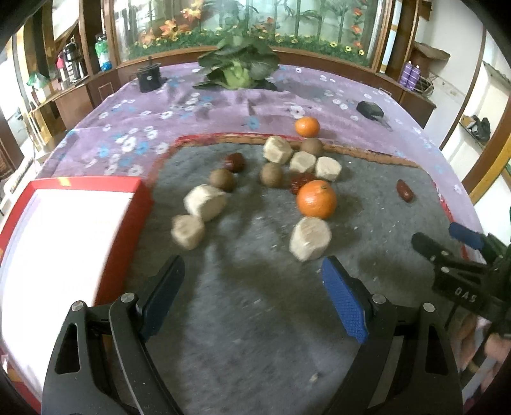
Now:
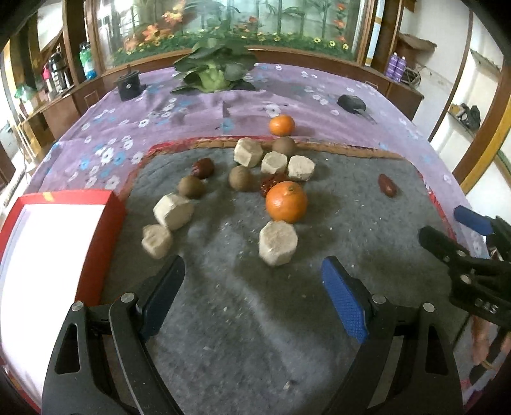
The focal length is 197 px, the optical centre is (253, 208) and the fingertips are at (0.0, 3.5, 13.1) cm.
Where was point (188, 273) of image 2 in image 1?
[220, 265]
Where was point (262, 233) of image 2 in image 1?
[298, 227]
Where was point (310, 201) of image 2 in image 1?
[337, 201]
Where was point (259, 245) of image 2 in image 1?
[292, 240]
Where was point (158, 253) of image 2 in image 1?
[190, 243]
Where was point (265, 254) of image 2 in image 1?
[298, 248]
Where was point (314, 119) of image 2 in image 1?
[335, 123]
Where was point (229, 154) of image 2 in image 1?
[257, 150]
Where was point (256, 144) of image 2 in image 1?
[286, 143]
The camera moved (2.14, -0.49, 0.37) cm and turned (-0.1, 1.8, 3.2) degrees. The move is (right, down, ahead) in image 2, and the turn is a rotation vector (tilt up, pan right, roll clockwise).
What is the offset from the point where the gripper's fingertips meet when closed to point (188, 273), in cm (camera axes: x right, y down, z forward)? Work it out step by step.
Match in image 1: (220, 265)
Lens distortion: too large to triangulate
Depth: about 13.4 cm
Right of the camera: about -4.8 cm
Down from the camera: about 4.8 cm
Offset = (right, down, depth) - fingertips = (-4.8, 4.8, 13.4) - (0.0, 3.5, 13.1) = (-4.8, 1.3, 0.3) cm
Is that point where the fingertips would close? maybe
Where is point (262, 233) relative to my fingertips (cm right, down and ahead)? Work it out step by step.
Match in image 1: (298, 227)
Lens distortion: small
Corrected for the turn = (298, 227) rotated by (0.1, -1.8, -3.2) degrees = (292, 224)
Parallax in x = 292 - 262 = 30 px
Pixels from centre = 292 - 253 = 39 px
Depth = (focal length * move right - pixels from centre * move ahead) / parallax = (197 * 2.14 - 39 * 0.37) / 30 = (421.58 - 14.43) / 30 = 407.15 / 30 = 13.6 cm
Right of the camera = (x - centre x) * depth / focal length = (262 - 253) * 13.6 / 197 = 0.6 cm
Down from the camera = (y - centre y) * depth / focal length = (233 - 208) * 13.6 / 197 = 1.7 cm
Offset = (right, down, depth) - fingertips = (0.6, 1.7, 13.6) - (0.0, 3.5, 13.1) = (0.6, -1.8, 0.5) cm
Is that point where the fingertips would close? maybe
